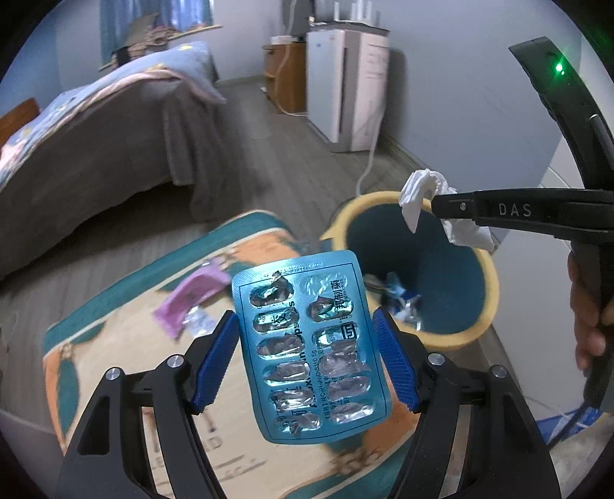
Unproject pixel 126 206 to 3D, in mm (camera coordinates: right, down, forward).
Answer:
(-765, -198, 772)

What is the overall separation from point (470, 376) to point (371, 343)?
0.168ft

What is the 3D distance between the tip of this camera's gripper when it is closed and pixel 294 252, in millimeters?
199

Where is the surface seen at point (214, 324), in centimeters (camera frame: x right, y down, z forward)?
(-10.9, 8.3, 25.5)

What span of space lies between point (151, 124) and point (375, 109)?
2.818 feet

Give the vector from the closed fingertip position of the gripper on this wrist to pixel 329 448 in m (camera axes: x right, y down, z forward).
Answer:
(0.022, 0.154, 0.039)

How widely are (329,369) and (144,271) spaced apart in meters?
0.317

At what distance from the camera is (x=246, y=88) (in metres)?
2.032

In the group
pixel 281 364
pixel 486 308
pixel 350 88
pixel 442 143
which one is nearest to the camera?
pixel 281 364

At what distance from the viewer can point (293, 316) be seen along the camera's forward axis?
0.110m

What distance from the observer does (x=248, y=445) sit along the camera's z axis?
0.175 metres

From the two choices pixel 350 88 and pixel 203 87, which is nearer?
pixel 203 87

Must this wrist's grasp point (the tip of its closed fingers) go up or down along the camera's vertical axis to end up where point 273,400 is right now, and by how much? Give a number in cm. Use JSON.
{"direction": "down", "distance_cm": 3.4}

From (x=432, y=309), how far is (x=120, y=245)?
944 mm

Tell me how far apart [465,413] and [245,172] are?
3.449ft

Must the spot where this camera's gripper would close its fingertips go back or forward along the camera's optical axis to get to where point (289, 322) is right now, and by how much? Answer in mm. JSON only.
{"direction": "back", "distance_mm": 22}

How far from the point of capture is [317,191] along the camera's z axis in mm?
799

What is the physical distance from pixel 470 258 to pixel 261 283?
353 mm

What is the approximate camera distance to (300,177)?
2.790 ft

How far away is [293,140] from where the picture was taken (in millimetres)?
1072

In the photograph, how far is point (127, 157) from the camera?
49.5 cm

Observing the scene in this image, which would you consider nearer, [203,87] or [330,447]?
[330,447]

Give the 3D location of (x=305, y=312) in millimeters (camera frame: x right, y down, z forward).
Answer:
(-1, 28, 110)

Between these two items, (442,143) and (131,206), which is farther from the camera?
(131,206)

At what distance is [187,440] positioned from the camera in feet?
0.132

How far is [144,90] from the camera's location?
1.316 ft

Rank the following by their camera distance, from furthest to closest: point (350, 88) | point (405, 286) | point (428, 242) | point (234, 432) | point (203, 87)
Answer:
point (350, 88) > point (203, 87) > point (405, 286) > point (428, 242) > point (234, 432)
